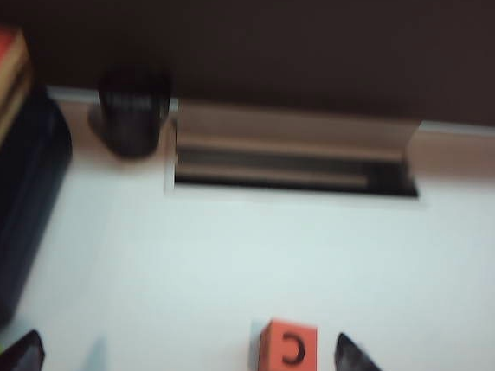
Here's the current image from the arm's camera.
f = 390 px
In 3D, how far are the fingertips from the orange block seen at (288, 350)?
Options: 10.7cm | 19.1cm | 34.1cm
34.1cm
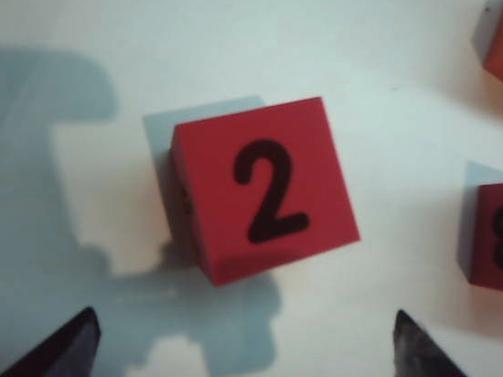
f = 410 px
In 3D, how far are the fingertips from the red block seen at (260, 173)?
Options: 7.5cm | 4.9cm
4.9cm
